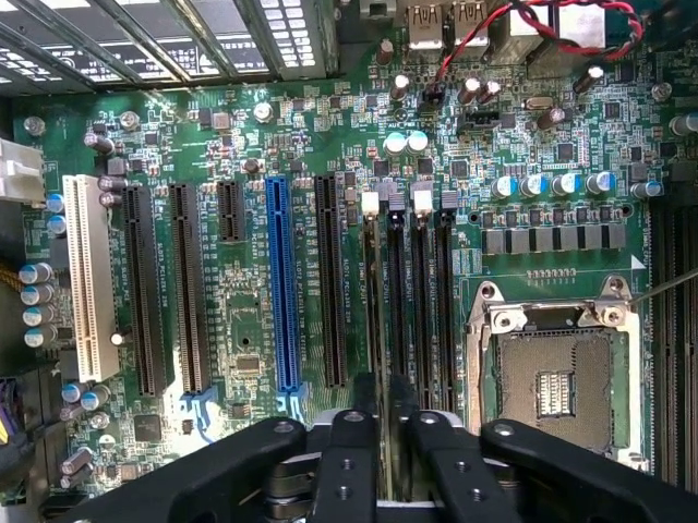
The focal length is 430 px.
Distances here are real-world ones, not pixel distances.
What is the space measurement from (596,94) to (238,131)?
15.7 centimetres

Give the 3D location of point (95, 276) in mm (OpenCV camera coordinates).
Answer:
(-107, 4, 180)

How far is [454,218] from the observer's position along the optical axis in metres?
0.18

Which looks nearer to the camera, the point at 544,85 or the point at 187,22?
the point at 187,22

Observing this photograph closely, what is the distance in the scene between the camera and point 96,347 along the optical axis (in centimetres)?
17.9

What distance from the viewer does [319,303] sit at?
7.54 inches

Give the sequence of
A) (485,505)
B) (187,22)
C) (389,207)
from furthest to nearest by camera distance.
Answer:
(389,207), (187,22), (485,505)

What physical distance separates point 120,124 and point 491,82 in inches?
6.31

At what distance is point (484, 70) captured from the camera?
0.602 feet

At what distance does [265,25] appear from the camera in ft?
0.46

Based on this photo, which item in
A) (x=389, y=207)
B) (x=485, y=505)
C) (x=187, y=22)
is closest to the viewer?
(x=485, y=505)

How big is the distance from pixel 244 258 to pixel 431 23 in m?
0.12

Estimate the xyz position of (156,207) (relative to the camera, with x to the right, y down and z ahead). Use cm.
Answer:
(-8.5, -2.6, 19.0)

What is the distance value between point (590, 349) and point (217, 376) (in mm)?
167

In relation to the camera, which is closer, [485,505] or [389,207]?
[485,505]

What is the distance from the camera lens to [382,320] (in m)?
0.18

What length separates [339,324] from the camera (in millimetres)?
187

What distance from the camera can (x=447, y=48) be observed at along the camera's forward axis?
17.8 centimetres

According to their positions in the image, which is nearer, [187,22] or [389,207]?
[187,22]

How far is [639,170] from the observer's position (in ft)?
0.61

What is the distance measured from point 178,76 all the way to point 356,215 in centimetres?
9.5

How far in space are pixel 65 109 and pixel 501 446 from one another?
0.703 ft

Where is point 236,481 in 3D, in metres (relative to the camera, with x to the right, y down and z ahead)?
(-0.023, 0.043, 0.086)
